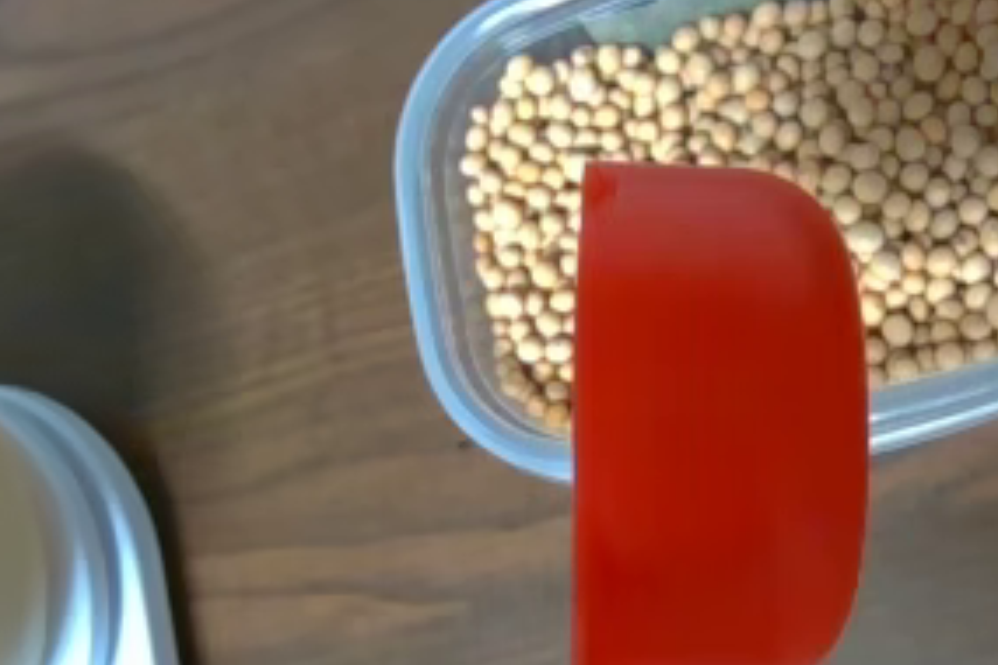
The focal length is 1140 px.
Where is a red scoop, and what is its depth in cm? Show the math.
Location: (723, 337)
Edges: (576, 503), (863, 508)
Span in the image = √((863 − 576)² + (508 − 503)²) = 287 px
Physical span ≈ 2.6 cm
Depth = focal length × physical span / span in the image = 1140 × 2.6 / 287 = 10.3 cm
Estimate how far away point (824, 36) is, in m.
0.26
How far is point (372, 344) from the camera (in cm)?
35.0
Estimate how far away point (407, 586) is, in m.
0.34
